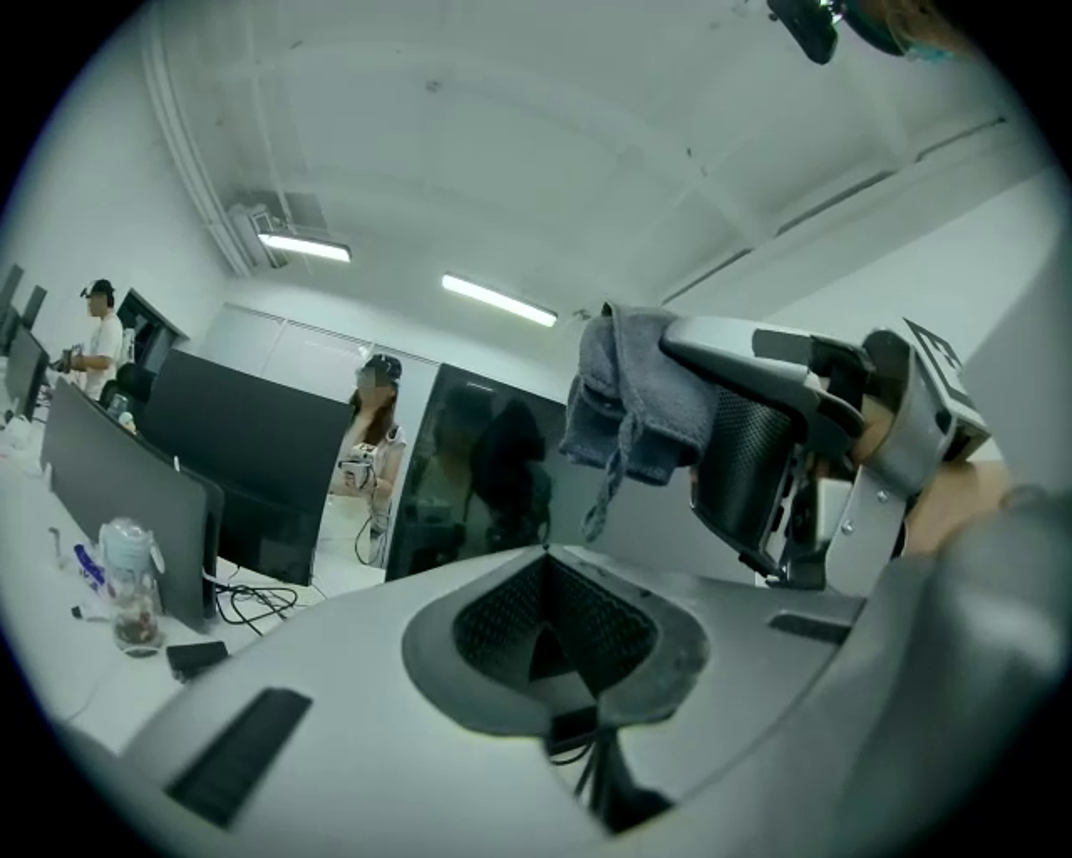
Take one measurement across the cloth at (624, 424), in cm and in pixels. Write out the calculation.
True size ≈ 7.6 cm
Edges: (566, 415), (710, 439)
Size in pixels = √((710 - 566)² + (439 - 415)²) = 146 px
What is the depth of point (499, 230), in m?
2.306
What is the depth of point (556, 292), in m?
3.127
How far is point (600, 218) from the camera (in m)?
2.043
